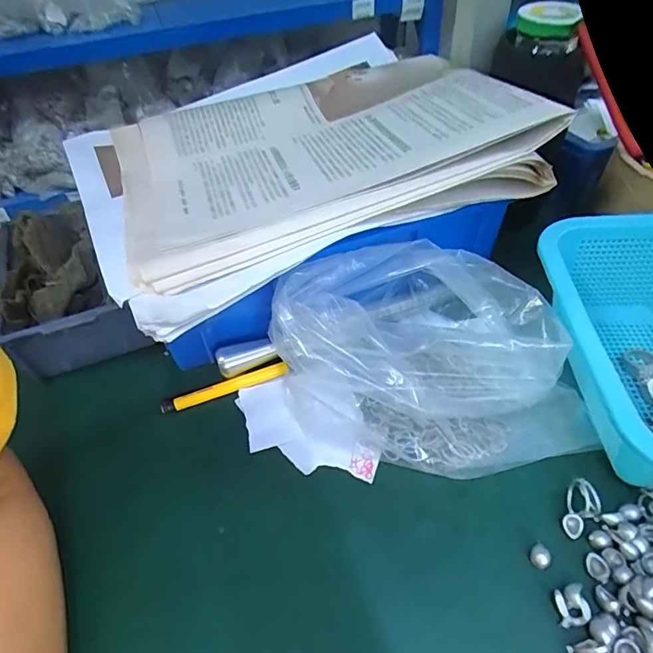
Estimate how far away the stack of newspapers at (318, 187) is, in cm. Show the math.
Edges: (99, 269), (571, 108)
Real span ≈ 36.0 cm
Apparent span = sqrt((571 - 99)^2 + (269 - 108)^2) = 499 px
Focal length ≈ 460 px
Depth = focal length * real span / apparent span = 460 * 36.0 / 499 = 33.2 cm
